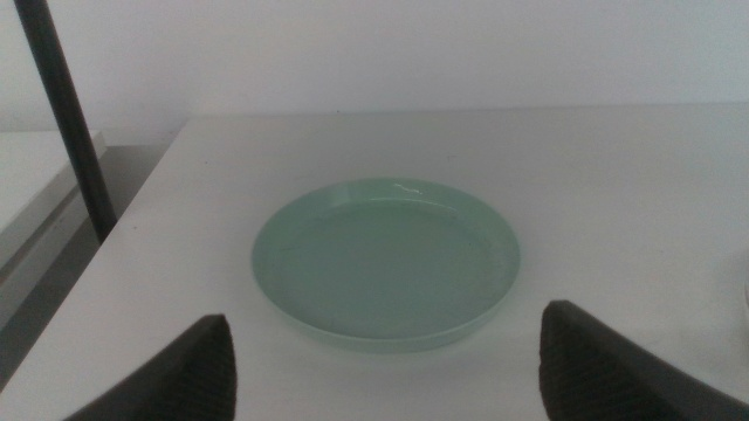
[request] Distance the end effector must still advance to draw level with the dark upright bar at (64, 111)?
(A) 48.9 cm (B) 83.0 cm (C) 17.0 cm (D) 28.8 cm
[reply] D
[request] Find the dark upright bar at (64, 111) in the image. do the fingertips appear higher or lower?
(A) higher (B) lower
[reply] B
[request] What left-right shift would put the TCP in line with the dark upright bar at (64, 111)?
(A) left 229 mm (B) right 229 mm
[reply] A
